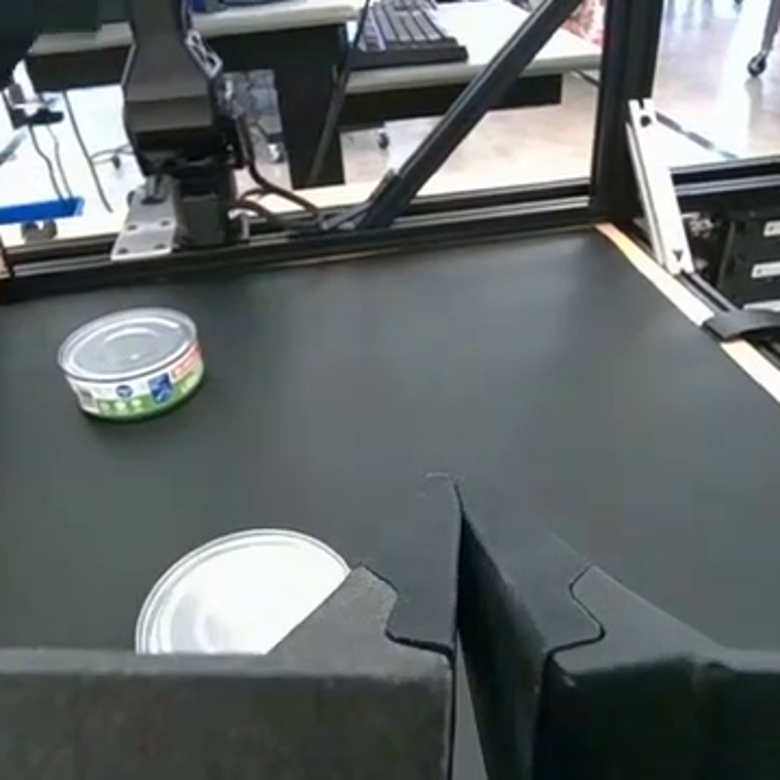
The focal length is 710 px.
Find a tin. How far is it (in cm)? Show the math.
Position in the image: (131, 354)
Endpoints: (68, 380), (198, 348)
Size in pixels = sqrt((198 - 68)^2 + (380 - 348)^2) = 134 px
Actual size ≈ 7.9 cm
Distance = focal length * actual size / size in pixels = 710 * 7.9 / 134 = 41.9 cm
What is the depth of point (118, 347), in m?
0.443
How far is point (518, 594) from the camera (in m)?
0.069
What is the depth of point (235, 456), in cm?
40.1
